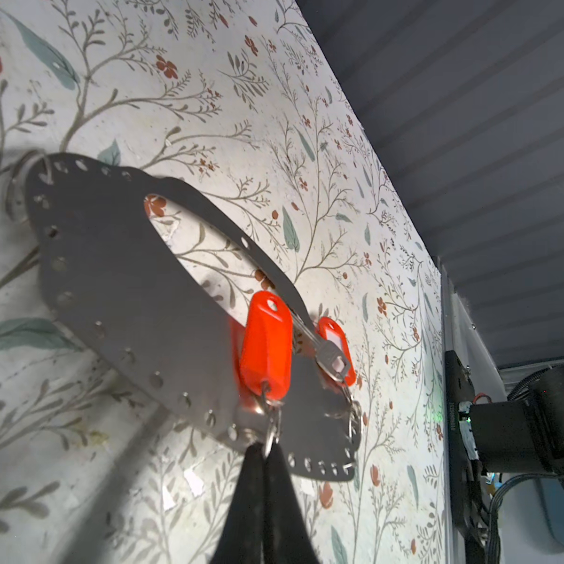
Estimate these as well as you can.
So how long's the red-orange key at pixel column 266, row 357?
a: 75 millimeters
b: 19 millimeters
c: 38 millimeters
c

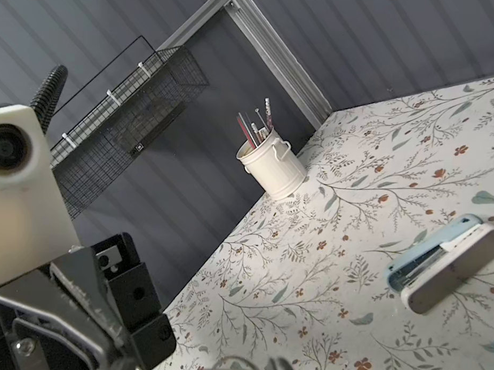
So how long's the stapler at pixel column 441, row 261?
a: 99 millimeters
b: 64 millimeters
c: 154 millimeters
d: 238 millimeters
a

